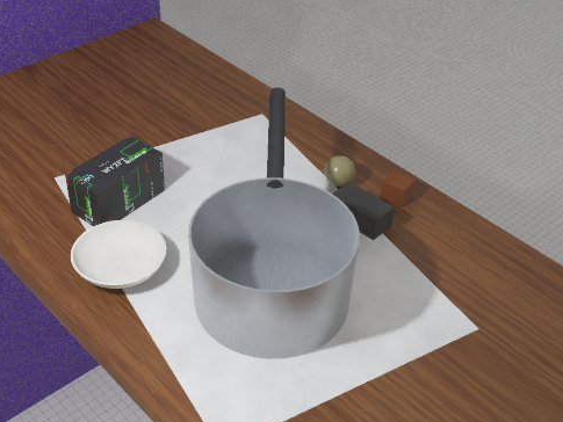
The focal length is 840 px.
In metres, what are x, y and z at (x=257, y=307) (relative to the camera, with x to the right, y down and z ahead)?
(-0.027, 0.107, 0.925)

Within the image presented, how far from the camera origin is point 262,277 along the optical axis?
1079 mm

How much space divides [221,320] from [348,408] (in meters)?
0.174

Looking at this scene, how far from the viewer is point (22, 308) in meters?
1.762

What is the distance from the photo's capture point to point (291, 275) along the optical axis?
108.4 centimetres

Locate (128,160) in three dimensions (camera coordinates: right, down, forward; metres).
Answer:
(-0.211, -0.069, 1.150)

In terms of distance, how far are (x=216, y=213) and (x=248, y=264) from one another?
90 millimetres

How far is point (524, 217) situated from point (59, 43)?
5.092 ft

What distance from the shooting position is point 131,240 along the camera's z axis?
1.115 metres

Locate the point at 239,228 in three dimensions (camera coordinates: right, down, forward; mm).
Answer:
(-54, 23, 1094)

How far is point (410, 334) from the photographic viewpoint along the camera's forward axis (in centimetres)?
102.0

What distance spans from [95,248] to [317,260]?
11.50 inches

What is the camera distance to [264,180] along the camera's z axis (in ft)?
3.464

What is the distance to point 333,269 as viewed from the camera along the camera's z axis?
109.2cm

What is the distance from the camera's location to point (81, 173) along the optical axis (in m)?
1.126

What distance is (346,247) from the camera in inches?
40.96
